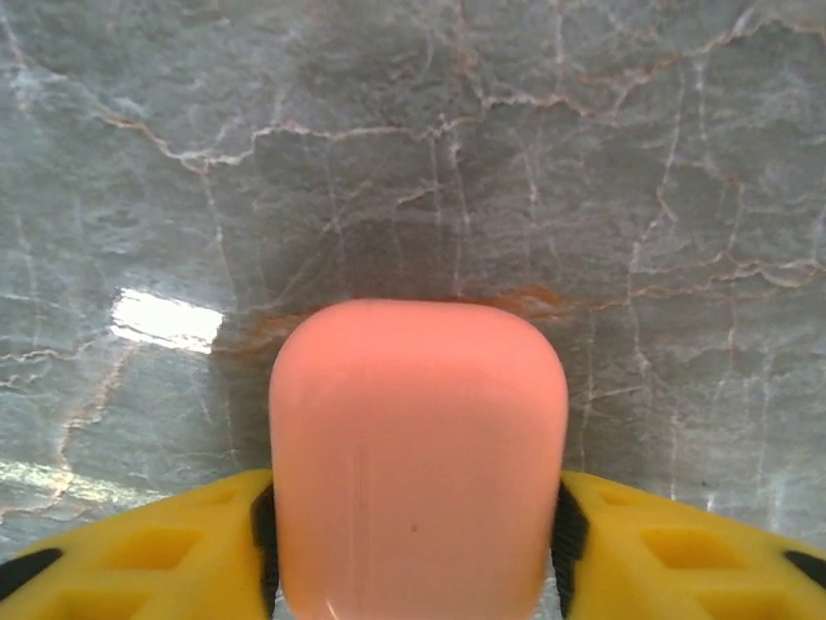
At which pixel can you see a coral-pink charging case, and how far away, in centimetres?
(418, 455), 7.4 cm
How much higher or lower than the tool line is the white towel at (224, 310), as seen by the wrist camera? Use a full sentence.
I don't see the white towel anywhere in the frame.
